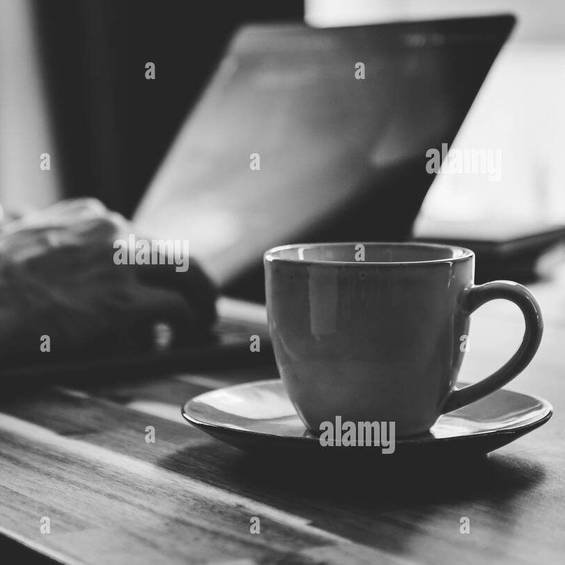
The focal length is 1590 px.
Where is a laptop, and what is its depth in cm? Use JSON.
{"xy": [303, 156], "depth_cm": 96.2}
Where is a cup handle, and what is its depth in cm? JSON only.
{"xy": [521, 352], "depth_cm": 60.8}
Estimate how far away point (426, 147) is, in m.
0.891
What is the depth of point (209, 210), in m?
0.993
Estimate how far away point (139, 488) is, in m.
0.596
